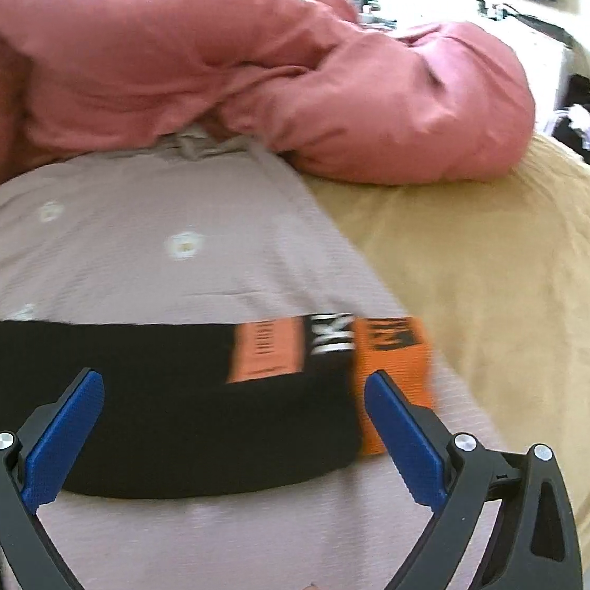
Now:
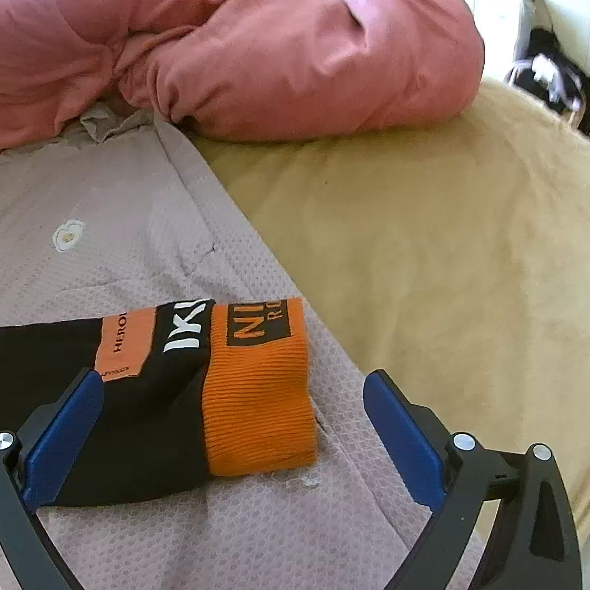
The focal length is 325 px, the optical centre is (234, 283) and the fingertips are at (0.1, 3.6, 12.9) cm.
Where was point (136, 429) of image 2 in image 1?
[294, 418]
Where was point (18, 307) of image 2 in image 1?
[132, 306]
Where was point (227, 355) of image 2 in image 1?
[370, 358]
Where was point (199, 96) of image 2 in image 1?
[314, 134]
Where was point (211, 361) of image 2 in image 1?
[358, 362]
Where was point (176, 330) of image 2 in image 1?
[325, 336]
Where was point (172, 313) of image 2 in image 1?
[309, 323]
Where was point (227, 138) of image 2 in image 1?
[327, 175]
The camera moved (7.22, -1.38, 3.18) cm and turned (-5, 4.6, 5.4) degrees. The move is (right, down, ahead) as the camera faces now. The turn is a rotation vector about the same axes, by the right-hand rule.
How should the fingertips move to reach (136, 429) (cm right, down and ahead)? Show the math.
Same point in image 1: (294, 418)
Lens distortion: too large to triangulate
Depth by eye ≈ 13.6 cm
Right of the camera ≈ -4.6 cm
Down from the camera ≈ 6.8 cm
From the fingertips = (right, down, depth) - fingertips = (-4.6, 6.8, 13.6) - (0.1, 3.6, 12.9) = (-4.7, 3.2, 0.7) cm
If I closed now, would that point be between the fingertips? no
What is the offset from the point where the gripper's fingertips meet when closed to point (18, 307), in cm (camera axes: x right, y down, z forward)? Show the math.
Same point in image 1: (132, 306)
Lens distortion: too large to triangulate
Depth by eye ≈ 21.7 cm
Right of the camera ≈ -17.3 cm
Down from the camera ≈ 1.9 cm
From the fingertips = (right, down, depth) - fingertips = (-17.3, 1.9, 21.7) - (0.1, 3.6, 12.9) = (-17.4, -1.7, 8.8) cm
If I closed now, would that point be between the fingertips? no
